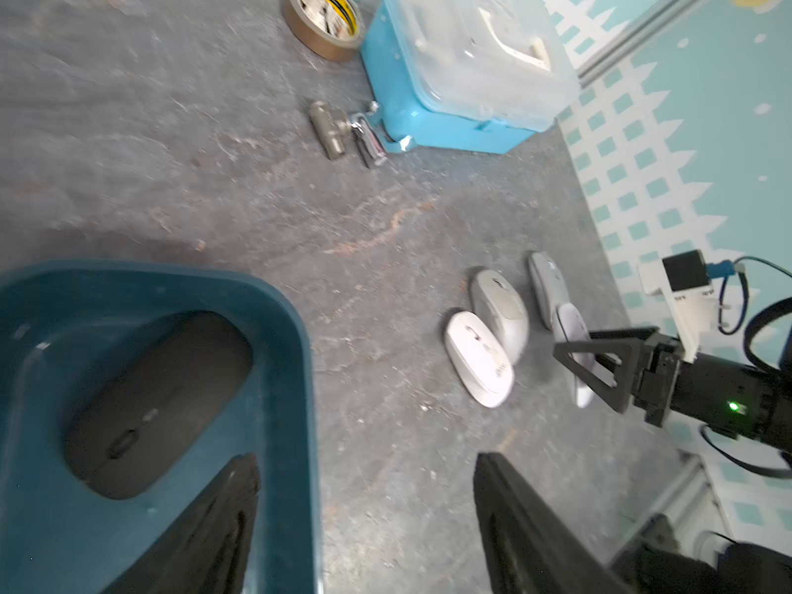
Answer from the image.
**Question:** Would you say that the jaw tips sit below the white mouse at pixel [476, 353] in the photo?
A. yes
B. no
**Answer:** A. yes

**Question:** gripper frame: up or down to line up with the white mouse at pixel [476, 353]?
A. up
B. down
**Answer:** B. down

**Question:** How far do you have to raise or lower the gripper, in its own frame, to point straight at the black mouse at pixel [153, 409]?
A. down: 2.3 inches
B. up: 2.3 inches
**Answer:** A. down: 2.3 inches

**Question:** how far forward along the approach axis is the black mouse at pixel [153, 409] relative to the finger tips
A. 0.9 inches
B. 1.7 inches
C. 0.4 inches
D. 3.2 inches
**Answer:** D. 3.2 inches

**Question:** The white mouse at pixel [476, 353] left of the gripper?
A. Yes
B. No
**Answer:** B. No

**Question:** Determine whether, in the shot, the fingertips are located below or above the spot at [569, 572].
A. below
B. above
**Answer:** B. above

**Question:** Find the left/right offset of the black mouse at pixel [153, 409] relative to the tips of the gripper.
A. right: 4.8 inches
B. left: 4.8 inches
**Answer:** B. left: 4.8 inches

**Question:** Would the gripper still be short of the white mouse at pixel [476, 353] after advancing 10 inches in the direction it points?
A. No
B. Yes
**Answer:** A. No

